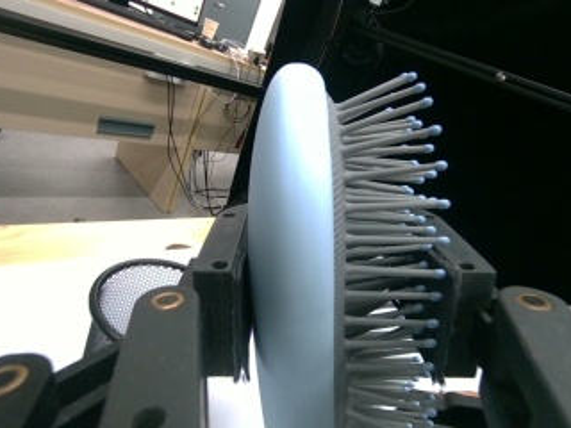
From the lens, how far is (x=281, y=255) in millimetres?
76

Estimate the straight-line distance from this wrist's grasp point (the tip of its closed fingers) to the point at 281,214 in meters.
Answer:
0.040

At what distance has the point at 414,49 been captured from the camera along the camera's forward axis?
1.268 metres

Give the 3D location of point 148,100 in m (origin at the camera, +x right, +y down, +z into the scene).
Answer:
(-0.504, -0.418, 1.423)

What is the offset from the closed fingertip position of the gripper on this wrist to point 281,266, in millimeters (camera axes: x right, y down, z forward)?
(-10, 3, -38)

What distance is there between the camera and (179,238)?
50.9 centimetres

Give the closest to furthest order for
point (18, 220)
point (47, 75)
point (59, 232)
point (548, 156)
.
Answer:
1. point (59, 232)
2. point (548, 156)
3. point (47, 75)
4. point (18, 220)

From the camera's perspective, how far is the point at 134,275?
255mm

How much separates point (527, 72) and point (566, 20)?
145mm

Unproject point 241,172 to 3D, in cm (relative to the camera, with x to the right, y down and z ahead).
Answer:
(-16.8, -16.0, 148.5)

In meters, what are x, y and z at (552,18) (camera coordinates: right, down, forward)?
(0.713, -0.523, 1.030)

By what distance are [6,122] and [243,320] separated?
1.438 meters

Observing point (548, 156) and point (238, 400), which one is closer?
point (238, 400)

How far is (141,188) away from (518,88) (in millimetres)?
1578

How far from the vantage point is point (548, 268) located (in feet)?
3.508

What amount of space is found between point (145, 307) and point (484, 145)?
1277 mm

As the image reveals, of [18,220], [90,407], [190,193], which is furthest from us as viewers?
[190,193]

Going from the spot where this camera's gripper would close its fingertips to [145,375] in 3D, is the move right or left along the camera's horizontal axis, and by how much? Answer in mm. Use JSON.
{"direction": "left", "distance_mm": 29}

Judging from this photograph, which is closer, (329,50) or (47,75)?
(47,75)

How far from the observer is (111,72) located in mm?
1285

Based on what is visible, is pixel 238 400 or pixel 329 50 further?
pixel 329 50

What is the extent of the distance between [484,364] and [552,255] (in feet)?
3.963

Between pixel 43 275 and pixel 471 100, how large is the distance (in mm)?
1210

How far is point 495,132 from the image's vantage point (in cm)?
113.6

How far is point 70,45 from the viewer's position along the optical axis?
910 millimetres

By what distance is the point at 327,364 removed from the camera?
75 millimetres

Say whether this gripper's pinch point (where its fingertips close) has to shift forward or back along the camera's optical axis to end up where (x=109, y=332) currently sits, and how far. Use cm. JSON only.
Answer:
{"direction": "forward", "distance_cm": 9.4}
